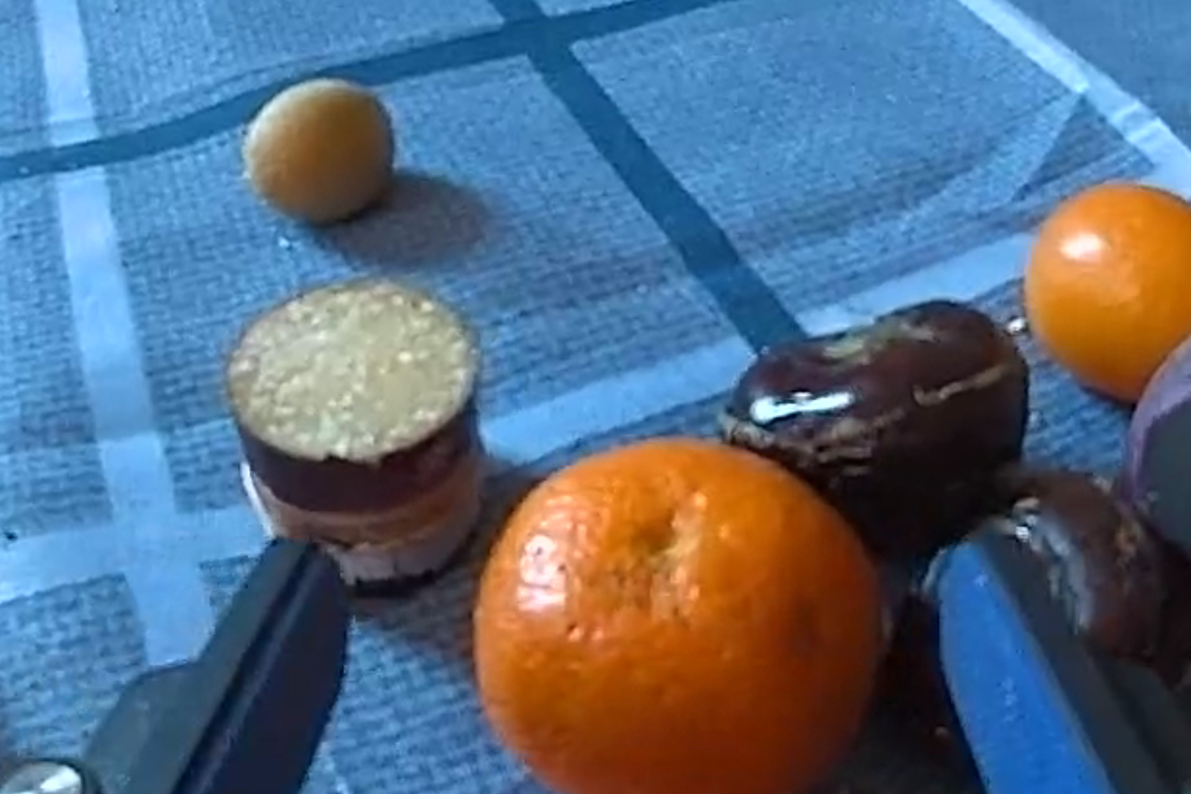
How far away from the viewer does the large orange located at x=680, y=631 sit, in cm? 11.8 cm from the camera.
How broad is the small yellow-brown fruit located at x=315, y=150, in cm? It measures about 2.8 cm.
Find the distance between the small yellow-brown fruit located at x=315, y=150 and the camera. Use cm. I'd say 20.4 cm.
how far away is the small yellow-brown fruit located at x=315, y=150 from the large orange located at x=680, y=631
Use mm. Just about 121 mm.
